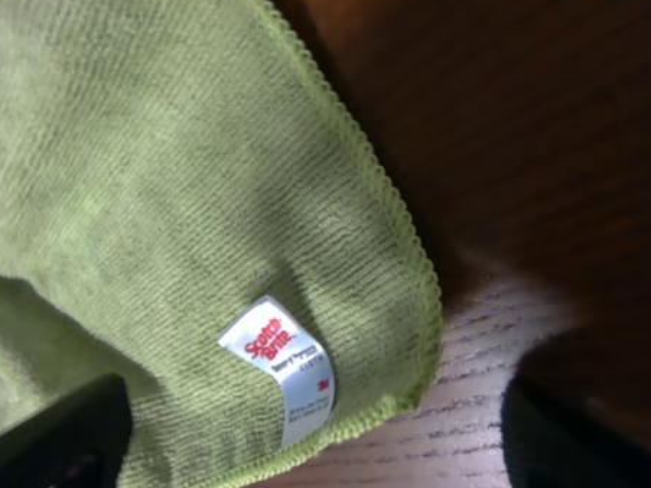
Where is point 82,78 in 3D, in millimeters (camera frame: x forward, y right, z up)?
(121, -64, 44)

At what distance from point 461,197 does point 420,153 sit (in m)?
0.012

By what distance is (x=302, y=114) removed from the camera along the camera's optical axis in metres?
0.105

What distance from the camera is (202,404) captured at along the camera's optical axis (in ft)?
0.479

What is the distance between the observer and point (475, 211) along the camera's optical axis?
0.295ft

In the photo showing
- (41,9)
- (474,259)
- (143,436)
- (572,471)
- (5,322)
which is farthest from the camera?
(5,322)

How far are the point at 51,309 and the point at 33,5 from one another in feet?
0.374

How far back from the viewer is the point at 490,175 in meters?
0.087

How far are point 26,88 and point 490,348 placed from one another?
13.2cm

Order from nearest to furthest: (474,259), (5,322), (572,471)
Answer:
1. (572,471)
2. (474,259)
3. (5,322)

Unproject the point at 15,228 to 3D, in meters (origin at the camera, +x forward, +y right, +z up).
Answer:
(0.155, -0.106, 0.005)

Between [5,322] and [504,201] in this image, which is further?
[5,322]

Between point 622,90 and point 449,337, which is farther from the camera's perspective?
point 449,337

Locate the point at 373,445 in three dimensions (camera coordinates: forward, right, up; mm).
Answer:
(114, 12, -49)

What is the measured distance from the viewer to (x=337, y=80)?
0.327 ft

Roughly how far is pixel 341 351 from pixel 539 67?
7.2 cm

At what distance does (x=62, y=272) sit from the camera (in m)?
0.166

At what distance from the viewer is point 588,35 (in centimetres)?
7.5

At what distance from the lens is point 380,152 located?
0.322 feet

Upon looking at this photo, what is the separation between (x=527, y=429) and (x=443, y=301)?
27 millimetres

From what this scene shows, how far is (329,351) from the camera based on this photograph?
0.375ft

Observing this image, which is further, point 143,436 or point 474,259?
point 143,436

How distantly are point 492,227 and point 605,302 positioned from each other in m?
0.022
